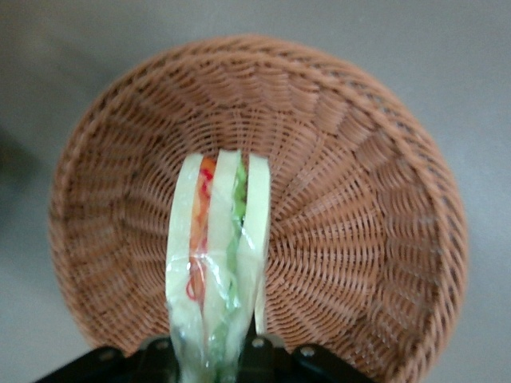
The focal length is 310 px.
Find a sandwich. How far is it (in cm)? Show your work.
Pixel: (217, 263)
Edges: (165, 264), (264, 268)
Size in pixels = √((264 − 165)² + (268 − 264)²) = 99 px
Physical size ≈ 3.9 cm
Depth = focal length × physical size ÷ size in pixels = 310 × 3.9 ÷ 99 = 12.2 cm
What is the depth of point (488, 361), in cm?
25.0
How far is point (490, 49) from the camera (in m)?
0.207
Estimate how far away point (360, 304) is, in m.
0.244
